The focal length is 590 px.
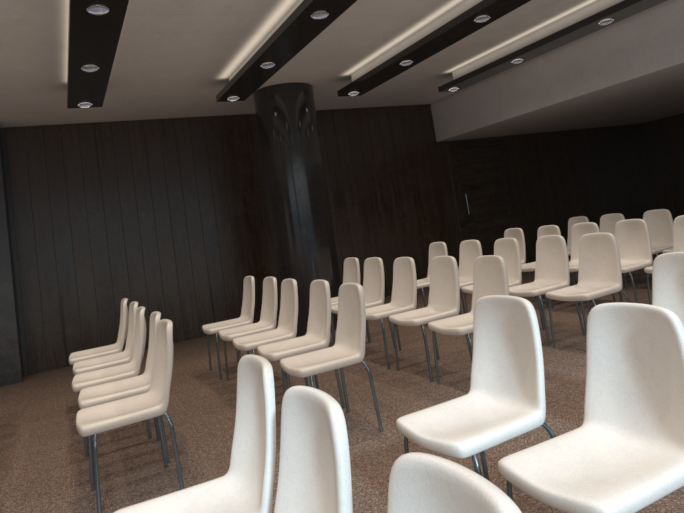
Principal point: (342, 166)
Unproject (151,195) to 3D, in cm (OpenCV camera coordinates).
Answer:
(-268, 41, 825)

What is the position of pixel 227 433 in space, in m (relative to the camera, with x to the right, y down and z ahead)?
(-0.78, 1.83, 4.01)

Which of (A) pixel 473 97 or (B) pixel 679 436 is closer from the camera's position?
(B) pixel 679 436

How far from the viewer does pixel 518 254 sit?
586cm

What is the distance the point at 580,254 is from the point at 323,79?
12.6 feet

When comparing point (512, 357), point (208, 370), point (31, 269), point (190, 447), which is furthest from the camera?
point (31, 269)

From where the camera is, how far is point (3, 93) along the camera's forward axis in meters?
6.11

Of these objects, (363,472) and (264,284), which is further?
(264,284)

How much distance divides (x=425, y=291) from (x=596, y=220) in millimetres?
4601

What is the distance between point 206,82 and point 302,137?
54.2 inches

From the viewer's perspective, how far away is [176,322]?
8.13 metres

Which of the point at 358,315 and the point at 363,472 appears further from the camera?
the point at 358,315

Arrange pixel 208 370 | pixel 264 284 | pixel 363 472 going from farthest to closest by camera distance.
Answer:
pixel 208 370
pixel 264 284
pixel 363 472

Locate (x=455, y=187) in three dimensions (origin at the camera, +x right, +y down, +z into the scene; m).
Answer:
(2.03, 0.38, 10.47)

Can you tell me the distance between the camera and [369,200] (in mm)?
9699

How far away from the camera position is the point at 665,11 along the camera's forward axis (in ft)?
21.0

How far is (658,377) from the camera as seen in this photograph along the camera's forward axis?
6.28 feet

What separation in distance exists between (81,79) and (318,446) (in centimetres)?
464

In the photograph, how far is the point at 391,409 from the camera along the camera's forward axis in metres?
4.01

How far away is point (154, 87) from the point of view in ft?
22.1

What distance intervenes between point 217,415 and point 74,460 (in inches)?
39.6

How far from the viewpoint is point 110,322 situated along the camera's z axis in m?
7.77

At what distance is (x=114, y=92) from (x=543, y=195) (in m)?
8.11
